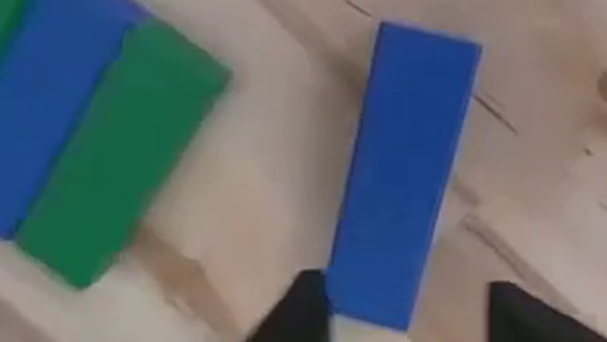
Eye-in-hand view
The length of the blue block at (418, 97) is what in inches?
3 in

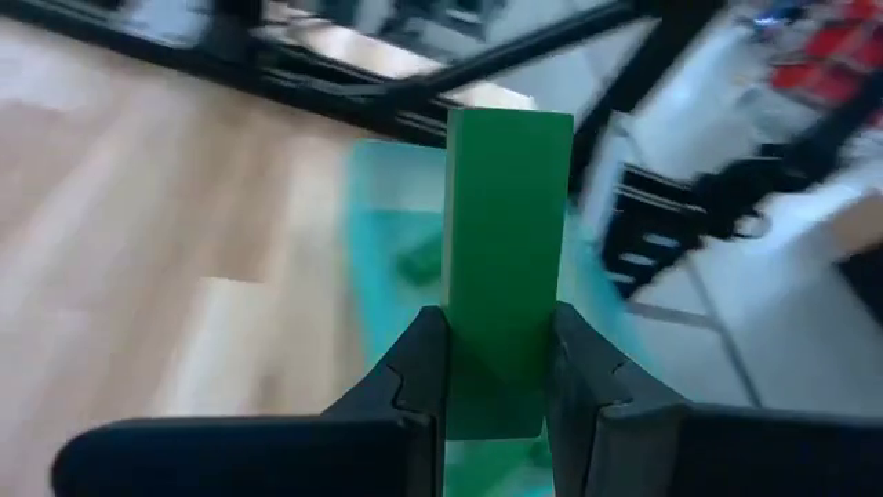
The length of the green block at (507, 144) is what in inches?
3 in

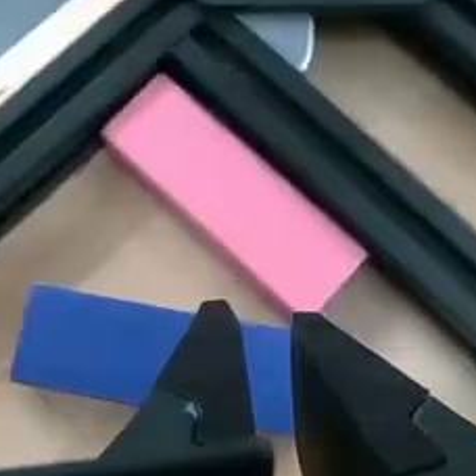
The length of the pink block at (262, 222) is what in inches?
3 in

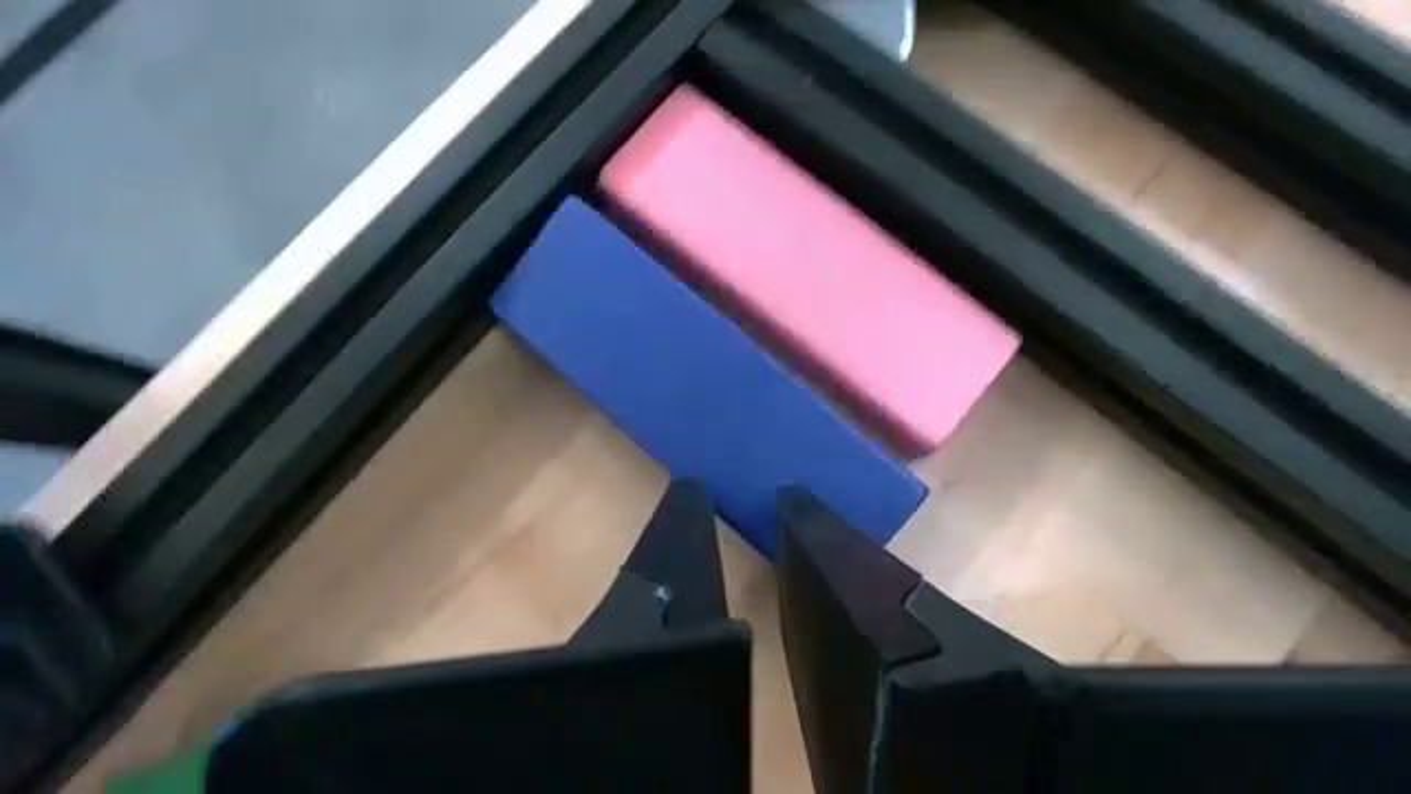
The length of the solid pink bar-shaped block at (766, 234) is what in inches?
3 in

